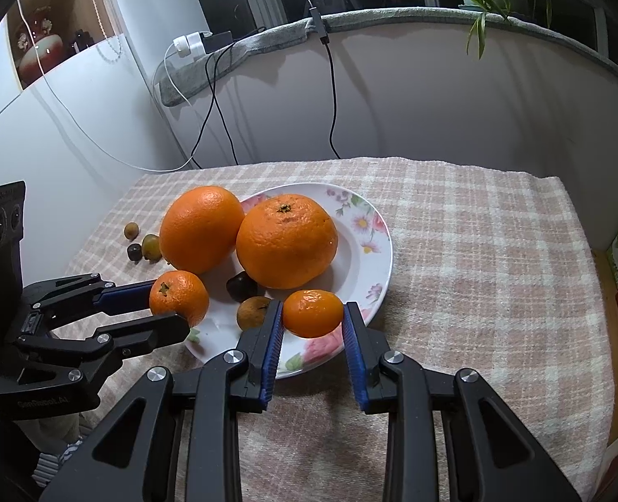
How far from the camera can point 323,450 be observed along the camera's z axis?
115 mm

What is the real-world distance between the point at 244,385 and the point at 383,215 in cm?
19.8

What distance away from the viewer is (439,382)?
68mm

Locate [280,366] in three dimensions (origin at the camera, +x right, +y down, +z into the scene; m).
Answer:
(-0.017, 0.066, 0.135)

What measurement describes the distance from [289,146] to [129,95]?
44.5cm

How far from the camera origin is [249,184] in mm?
329

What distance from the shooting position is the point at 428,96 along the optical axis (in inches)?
12.48

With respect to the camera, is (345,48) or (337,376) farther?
(345,48)

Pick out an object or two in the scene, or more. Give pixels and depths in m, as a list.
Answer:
- dark fruit (241, 287): 0.188 m
- smaller mandarin (313, 313): 0.109 m

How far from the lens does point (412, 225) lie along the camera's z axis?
212mm

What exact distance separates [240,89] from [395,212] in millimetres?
412

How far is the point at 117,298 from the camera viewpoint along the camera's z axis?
0.418ft

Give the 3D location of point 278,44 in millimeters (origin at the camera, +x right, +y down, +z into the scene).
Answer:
(-52, -345, 320)

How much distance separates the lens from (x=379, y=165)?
28.1cm

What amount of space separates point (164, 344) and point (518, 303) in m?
0.233

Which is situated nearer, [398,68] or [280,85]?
[398,68]

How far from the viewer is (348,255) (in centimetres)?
19.1
